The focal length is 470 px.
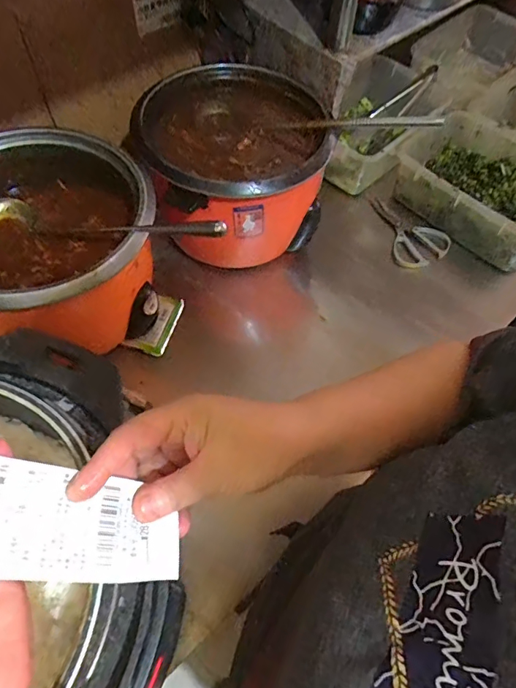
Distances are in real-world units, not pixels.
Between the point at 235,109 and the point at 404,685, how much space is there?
862 millimetres

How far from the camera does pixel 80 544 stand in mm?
244

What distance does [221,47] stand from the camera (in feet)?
2.95

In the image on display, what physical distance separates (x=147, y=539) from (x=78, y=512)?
42mm

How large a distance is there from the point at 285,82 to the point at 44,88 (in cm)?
41.1

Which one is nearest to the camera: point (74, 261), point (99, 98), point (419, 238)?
point (74, 261)

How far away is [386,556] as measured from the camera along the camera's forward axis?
0.888 ft

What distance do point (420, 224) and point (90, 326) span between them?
71.5cm

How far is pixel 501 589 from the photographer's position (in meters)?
0.21

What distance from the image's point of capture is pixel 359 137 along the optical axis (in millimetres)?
1267

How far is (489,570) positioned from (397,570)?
0.06 meters

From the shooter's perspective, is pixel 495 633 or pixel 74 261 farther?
pixel 74 261

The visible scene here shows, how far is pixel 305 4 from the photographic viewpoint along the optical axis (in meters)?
0.83

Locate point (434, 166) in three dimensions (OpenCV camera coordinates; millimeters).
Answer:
(507, -509, 1339)

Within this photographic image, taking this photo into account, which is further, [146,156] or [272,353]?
[272,353]

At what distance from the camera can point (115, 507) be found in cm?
26.4

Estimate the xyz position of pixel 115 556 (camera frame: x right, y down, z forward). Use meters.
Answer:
(-0.077, 0.115, 0.252)

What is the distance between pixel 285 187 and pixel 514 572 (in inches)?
23.74

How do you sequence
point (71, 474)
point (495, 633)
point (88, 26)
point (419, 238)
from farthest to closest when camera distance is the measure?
point (419, 238), point (88, 26), point (71, 474), point (495, 633)

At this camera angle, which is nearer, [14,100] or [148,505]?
[148,505]

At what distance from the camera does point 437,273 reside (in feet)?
3.14

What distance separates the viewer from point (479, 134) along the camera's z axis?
1239 millimetres

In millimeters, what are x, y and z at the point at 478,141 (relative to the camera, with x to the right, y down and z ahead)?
(589, -542, 1246)
